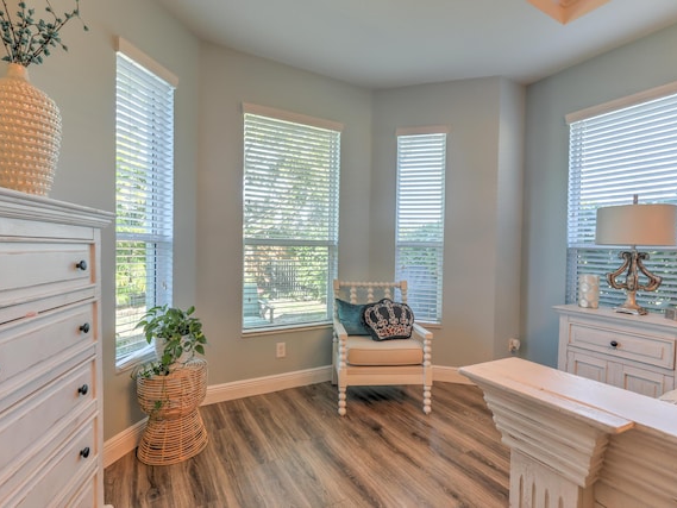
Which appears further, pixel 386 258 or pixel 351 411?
pixel 386 258

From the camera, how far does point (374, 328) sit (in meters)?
2.74

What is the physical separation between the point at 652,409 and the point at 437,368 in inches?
111

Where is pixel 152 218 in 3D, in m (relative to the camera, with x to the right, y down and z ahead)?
(-1.18, -0.23, 2.22)

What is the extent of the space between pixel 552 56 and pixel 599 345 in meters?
2.12

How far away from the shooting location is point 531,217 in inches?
124

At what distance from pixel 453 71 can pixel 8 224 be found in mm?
3130

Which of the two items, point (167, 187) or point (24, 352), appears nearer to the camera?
point (24, 352)

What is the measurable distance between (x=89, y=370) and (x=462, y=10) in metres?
2.70

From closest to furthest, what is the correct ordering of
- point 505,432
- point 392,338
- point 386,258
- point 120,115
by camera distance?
point 505,432
point 120,115
point 392,338
point 386,258

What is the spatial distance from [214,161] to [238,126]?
13.2 inches

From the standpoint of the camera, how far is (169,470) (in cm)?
185

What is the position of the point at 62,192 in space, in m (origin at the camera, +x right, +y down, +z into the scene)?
(-1.27, -0.28, 1.59)

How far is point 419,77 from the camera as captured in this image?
309 cm

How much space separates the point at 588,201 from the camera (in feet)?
9.05

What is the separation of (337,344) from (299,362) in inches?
16.0

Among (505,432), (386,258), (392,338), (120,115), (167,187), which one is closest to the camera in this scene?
(505,432)

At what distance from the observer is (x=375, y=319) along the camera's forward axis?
2.78 m

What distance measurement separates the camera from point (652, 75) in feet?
7.86

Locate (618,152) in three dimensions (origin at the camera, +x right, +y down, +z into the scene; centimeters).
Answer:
(201, -73, 258)

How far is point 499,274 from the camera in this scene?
3.09 meters

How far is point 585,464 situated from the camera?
1.72ft
